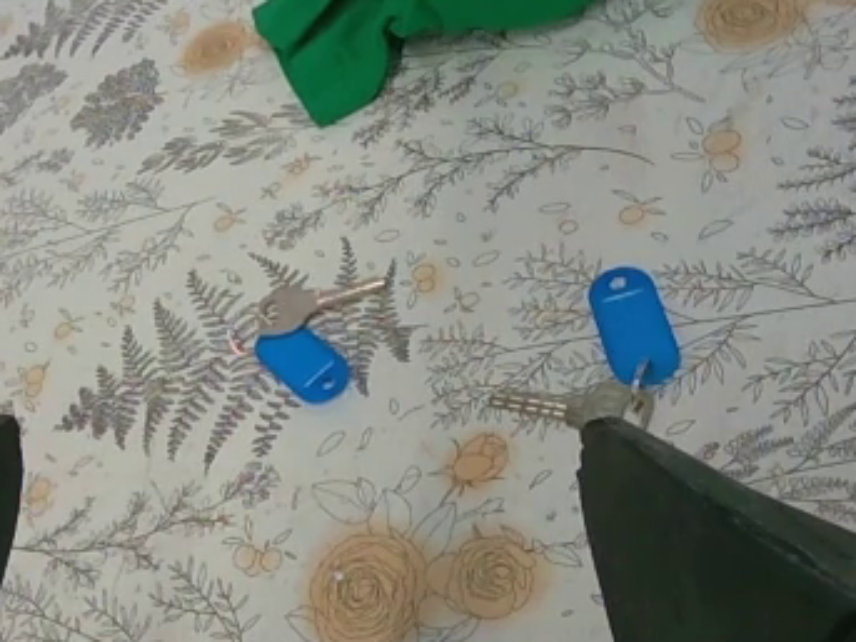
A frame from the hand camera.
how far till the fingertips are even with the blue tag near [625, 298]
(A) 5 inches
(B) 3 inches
A
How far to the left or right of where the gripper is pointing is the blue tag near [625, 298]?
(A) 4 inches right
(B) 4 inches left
A
